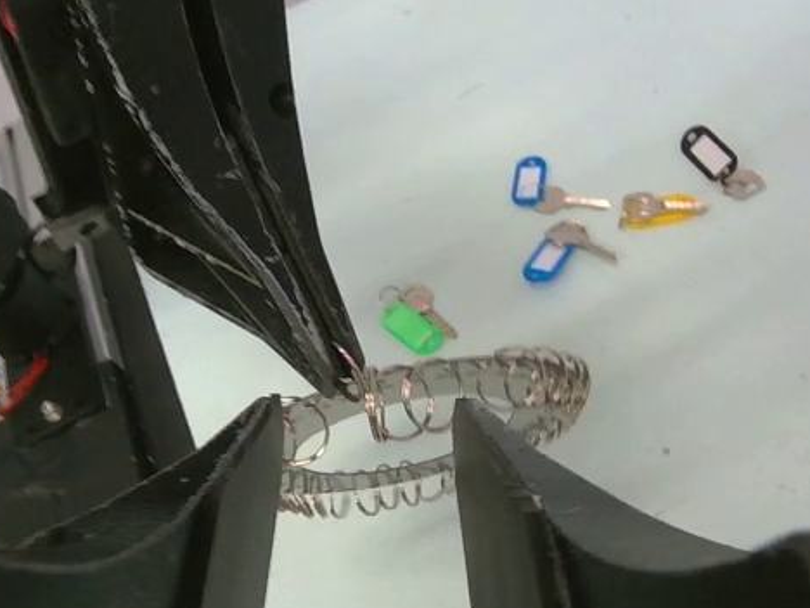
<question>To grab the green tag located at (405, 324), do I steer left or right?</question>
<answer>right</answer>
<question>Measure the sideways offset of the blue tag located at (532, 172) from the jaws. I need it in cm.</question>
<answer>11.8 to the right</answer>
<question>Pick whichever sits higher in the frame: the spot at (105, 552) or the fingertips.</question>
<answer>the fingertips</answer>
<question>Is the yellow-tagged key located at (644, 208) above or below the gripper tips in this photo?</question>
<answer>above</answer>
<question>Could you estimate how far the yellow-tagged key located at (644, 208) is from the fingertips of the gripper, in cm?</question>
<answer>36.7</answer>
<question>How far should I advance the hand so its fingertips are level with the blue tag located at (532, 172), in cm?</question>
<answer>32.1</answer>
